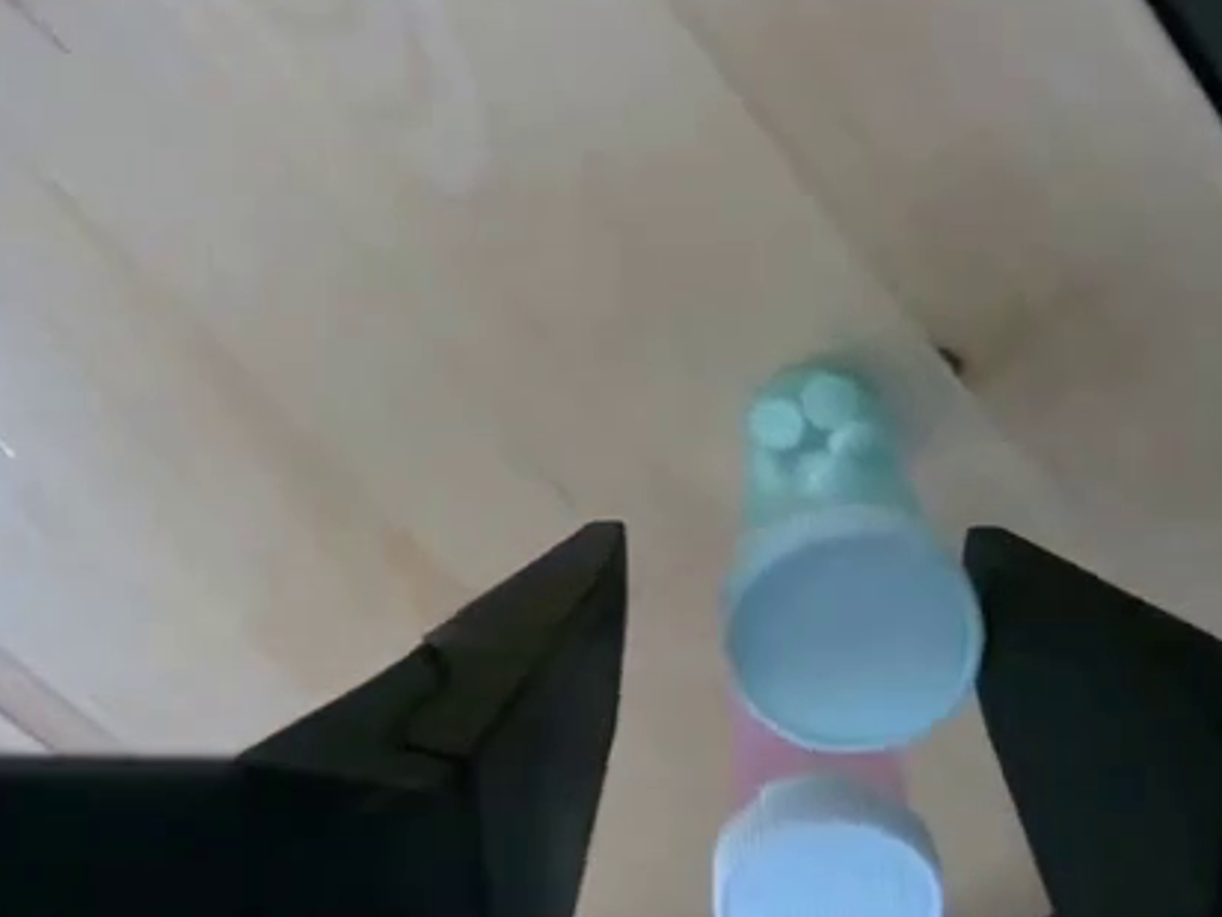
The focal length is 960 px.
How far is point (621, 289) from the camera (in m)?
0.16
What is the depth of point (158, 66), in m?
0.14
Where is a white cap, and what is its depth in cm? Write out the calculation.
Position in the image: (826, 868)
Edges: (716, 853), (932, 853)
Size in pixels = 932 − 716 = 216 px
Real size ≈ 2.5 cm
Distance = focal length × real size / size in pixels = 960 × 2.5 / 216 = 11.1 cm
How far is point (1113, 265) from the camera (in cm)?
15.6
